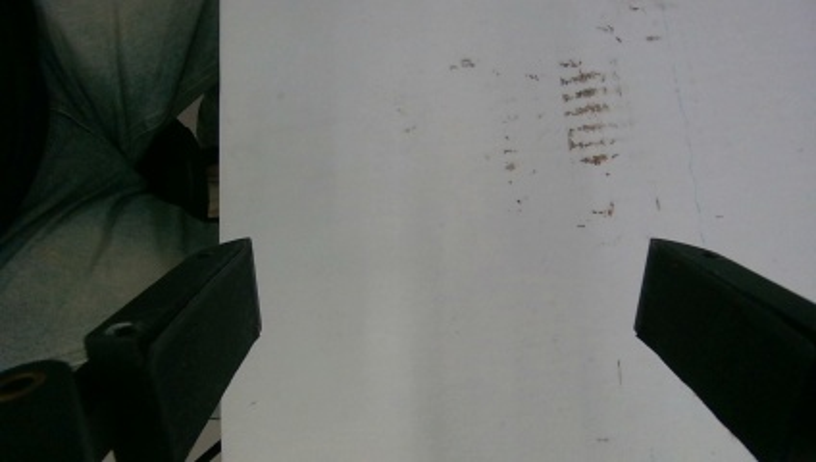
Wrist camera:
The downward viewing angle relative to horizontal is 83°.
